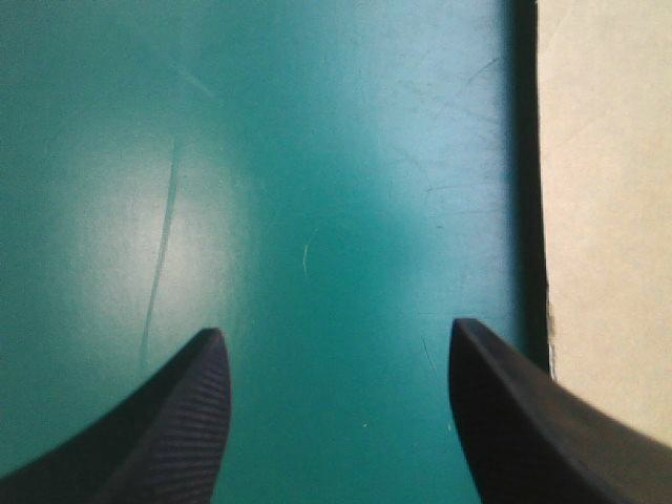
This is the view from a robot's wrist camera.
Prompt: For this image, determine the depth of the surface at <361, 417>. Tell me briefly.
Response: 26 centimetres, roughly.

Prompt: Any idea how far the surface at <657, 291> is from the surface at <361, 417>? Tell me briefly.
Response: Best guess: 15 centimetres.

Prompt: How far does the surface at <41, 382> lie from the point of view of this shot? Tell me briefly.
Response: It's roughly 28 centimetres from the lens.

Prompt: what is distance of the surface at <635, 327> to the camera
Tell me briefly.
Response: Looks like 25 centimetres.

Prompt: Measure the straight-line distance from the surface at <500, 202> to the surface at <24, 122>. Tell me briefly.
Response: Roughly 24 centimetres in a straight line.

